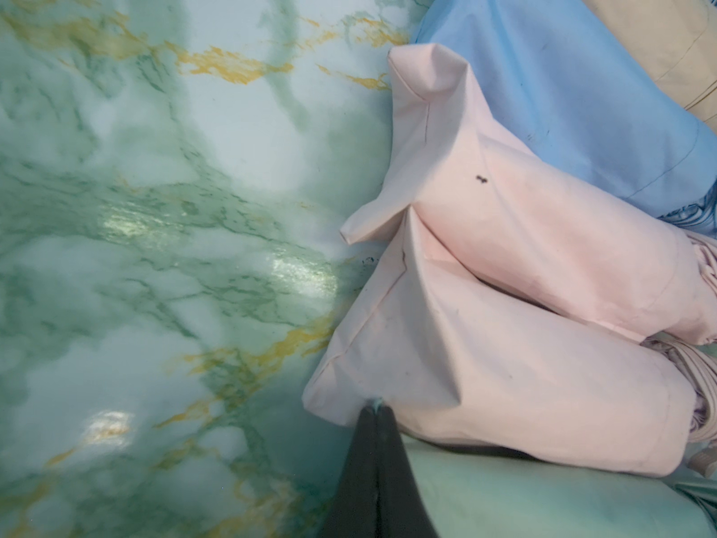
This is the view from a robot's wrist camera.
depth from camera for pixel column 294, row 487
11.6 cm.
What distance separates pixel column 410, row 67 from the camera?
Approximately 10.0 cm.
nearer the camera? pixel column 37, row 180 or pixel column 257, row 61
It's pixel column 37, row 180.
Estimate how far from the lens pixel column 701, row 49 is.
Maybe 14.9 cm.
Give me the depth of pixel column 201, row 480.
I'd estimate 10.5 cm.
